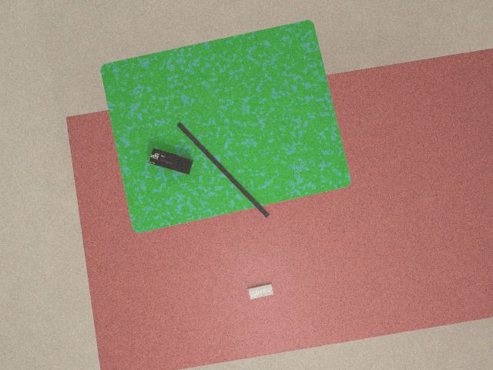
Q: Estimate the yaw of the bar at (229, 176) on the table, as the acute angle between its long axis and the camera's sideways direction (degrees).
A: 46 deg
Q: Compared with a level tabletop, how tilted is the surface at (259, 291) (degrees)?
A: 1 deg
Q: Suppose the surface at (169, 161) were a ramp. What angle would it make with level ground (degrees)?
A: 0 deg
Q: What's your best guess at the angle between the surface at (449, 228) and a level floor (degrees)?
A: 0 deg
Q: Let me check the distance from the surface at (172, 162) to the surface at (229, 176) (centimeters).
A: 12.6 centimetres
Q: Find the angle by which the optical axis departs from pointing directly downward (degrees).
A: 3 deg
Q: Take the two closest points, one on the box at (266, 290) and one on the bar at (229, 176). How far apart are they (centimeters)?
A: 14.1 centimetres
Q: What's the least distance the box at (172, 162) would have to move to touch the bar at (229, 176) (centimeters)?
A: 2.8 centimetres
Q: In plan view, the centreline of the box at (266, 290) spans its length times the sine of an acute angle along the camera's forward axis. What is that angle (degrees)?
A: 13 deg
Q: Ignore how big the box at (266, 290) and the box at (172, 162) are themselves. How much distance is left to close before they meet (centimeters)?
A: 28.0 centimetres
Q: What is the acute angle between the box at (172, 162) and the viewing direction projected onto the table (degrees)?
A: 73 deg
